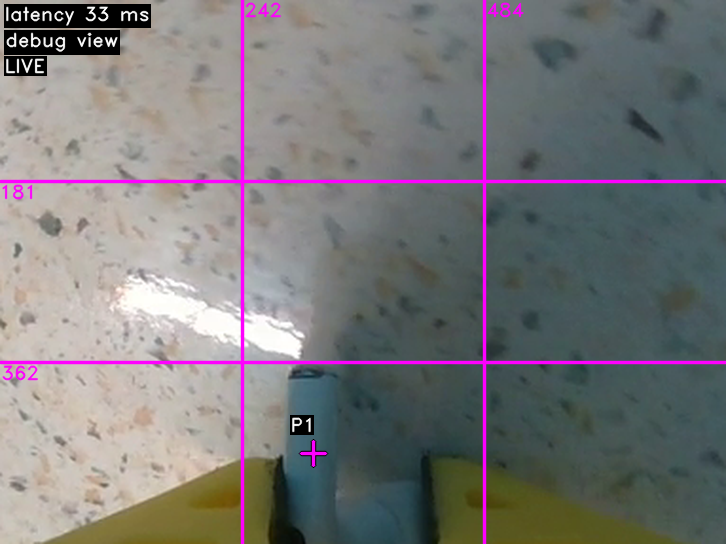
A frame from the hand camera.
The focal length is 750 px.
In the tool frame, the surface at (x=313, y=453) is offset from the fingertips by 0 centimetres left, 1 centimetre up and 0 centimetres back.
